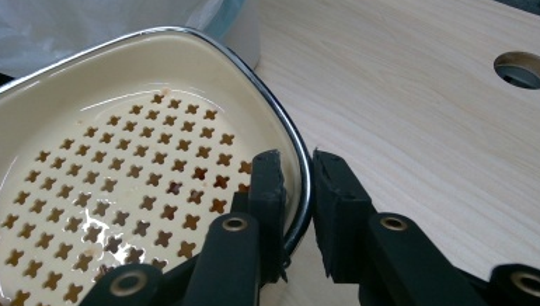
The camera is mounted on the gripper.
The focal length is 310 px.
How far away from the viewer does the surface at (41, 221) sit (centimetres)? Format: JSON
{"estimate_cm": 12.7}

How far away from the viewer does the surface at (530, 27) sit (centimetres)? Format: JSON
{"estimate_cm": 31.2}

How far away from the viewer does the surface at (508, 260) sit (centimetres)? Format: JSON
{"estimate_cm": 19.8}

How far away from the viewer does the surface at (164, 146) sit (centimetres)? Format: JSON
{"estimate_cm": 15.0}

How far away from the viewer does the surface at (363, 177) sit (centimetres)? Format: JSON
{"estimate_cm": 24.0}

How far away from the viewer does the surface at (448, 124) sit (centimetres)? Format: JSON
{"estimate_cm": 25.9}

